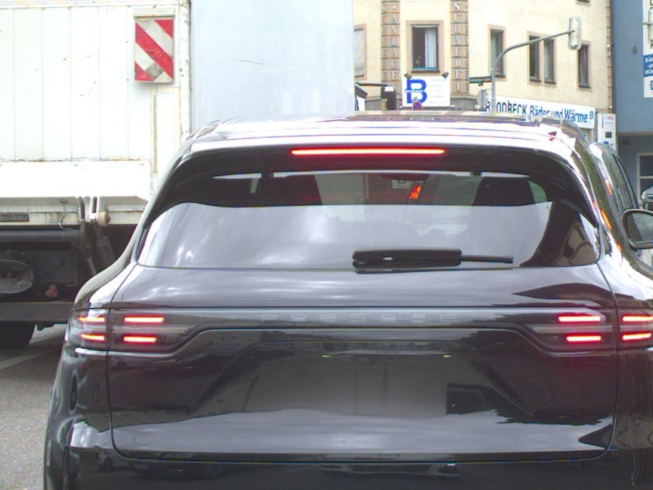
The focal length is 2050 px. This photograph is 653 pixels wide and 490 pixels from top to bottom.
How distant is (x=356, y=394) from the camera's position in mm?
5653

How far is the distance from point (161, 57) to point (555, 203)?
25.6ft

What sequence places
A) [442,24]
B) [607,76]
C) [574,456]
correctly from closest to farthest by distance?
[574,456] < [442,24] < [607,76]

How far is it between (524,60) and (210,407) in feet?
218

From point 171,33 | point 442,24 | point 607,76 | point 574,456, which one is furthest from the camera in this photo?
point 607,76

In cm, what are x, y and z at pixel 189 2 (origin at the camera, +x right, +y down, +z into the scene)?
(-88, -154, 1314)

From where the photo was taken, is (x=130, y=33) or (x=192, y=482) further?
(x=130, y=33)

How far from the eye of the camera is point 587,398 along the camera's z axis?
5591mm

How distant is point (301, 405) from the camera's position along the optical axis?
18.2 feet

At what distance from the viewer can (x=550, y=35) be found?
2866 inches

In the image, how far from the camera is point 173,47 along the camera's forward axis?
13166 mm

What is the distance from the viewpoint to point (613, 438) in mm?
5583

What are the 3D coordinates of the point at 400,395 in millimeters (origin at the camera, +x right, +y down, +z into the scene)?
(202, 409, 5624)

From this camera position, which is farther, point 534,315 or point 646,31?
point 646,31

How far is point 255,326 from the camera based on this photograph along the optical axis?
5.80 metres

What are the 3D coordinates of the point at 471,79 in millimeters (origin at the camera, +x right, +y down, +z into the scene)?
(4885, -5518, 68777)

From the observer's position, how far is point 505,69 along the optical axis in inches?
2760

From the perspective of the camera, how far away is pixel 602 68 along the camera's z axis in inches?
3022

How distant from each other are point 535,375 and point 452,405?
0.24 metres

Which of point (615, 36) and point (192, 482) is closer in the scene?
point (192, 482)

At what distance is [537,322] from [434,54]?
69018 mm

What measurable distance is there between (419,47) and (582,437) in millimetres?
63592

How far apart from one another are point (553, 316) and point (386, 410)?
530 millimetres
